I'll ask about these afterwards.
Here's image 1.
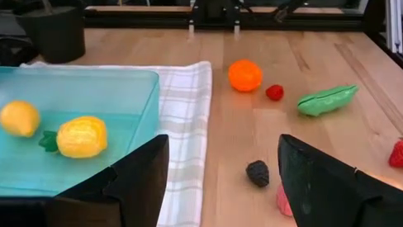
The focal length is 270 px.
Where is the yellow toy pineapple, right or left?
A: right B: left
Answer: B
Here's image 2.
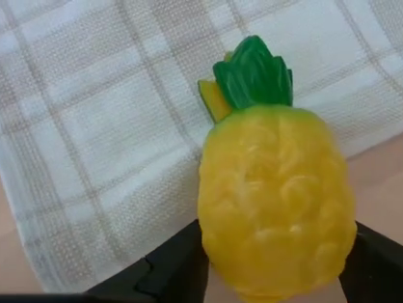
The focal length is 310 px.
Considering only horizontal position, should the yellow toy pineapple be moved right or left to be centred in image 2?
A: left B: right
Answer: A
